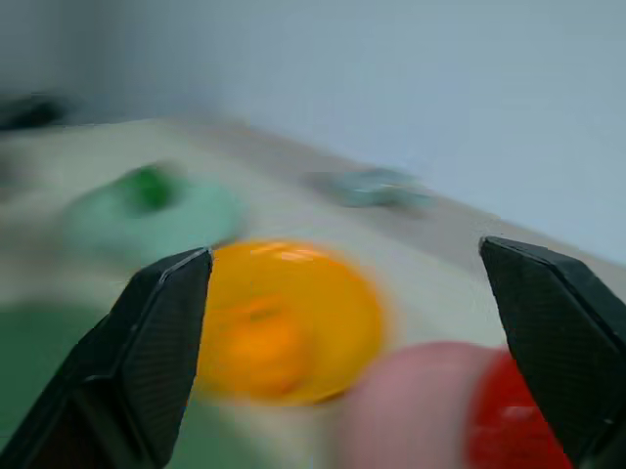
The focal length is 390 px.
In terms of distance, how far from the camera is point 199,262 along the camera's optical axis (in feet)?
0.300

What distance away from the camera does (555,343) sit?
2.79 inches

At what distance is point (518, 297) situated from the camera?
0.274 feet

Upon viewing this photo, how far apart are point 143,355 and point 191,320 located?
0.069ft

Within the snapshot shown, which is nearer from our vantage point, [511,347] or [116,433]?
[116,433]

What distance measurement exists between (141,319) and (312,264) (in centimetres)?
33.6

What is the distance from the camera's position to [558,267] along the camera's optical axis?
0.073 metres

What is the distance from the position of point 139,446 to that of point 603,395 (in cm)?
7.5

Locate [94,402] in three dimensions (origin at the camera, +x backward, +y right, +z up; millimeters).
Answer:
(-56, -31, -25)

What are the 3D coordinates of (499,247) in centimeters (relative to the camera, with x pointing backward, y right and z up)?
(-9.2, 4.5, -0.3)

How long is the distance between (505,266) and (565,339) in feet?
0.078

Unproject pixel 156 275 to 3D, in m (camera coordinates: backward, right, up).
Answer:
(-0.074, -0.029, -0.008)

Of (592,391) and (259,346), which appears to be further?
(259,346)

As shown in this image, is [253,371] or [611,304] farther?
[253,371]

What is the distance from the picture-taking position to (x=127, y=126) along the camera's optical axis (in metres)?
0.850

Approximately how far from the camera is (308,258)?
0.402m

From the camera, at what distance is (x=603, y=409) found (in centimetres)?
6.1

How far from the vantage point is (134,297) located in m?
0.069

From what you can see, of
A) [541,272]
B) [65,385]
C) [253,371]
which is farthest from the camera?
[253,371]

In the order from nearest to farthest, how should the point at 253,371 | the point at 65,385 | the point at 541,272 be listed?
1. the point at 65,385
2. the point at 541,272
3. the point at 253,371

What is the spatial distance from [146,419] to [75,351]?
1.6cm

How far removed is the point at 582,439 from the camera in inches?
2.55

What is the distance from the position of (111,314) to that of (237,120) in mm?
859
